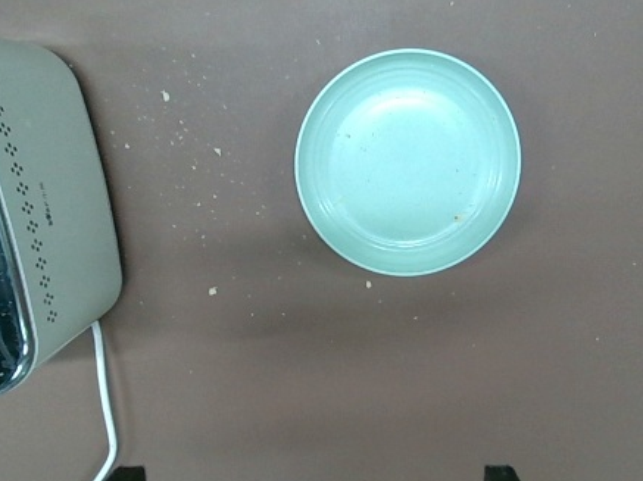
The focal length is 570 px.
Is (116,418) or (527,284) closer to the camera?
(527,284)

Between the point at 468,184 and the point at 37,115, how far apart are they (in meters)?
0.355

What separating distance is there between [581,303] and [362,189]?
24.5 centimetres

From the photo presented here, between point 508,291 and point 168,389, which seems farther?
point 168,389

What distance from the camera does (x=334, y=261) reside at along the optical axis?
548 millimetres

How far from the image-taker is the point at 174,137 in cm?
52.9

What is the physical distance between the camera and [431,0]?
1.612 ft

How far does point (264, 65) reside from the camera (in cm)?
51.1

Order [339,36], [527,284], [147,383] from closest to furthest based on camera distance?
[339,36], [527,284], [147,383]

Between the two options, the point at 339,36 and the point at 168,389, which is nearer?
the point at 339,36

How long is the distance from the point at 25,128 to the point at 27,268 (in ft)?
0.325

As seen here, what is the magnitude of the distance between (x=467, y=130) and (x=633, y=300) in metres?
0.240

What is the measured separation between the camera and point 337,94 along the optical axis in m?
0.501

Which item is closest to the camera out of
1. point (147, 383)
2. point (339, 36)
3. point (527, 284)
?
point (339, 36)

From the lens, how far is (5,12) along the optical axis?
51.2 cm

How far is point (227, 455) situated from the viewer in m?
0.602

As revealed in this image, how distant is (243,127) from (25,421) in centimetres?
38.6

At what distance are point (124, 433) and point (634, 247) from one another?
0.549 metres

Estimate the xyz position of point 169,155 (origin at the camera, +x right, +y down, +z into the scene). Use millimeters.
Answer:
(-138, -78, 533)

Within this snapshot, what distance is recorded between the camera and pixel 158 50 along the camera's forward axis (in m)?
0.513

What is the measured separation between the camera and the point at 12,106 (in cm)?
39.9

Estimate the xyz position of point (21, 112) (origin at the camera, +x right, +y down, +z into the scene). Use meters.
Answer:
(-0.208, -0.089, 0.410)

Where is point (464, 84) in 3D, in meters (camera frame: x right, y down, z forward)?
(0.123, -0.134, 0.490)
